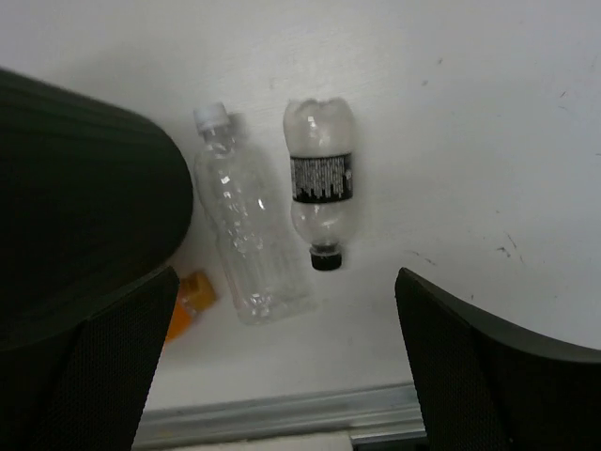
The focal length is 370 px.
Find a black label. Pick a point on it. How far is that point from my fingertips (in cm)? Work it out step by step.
Where the fingertips would meet: at (285, 272), depth: about 14.9 cm
Black label: at (322, 180), depth: about 31.2 cm
Forward = object depth - fingertip depth = 31.2 - 14.9 = 16.3 cm
Right of the fingertips: about 2.5 cm
Down from the fingertips: about -5.9 cm
Straight-line distance = sqrt(forward^2 + right^2 + down^2) = sqrt(16.3^2 + 2.5^2 + (-5.9)^2) = 17.5 cm
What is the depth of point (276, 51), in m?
0.353
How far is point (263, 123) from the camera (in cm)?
36.8
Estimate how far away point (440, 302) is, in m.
0.104
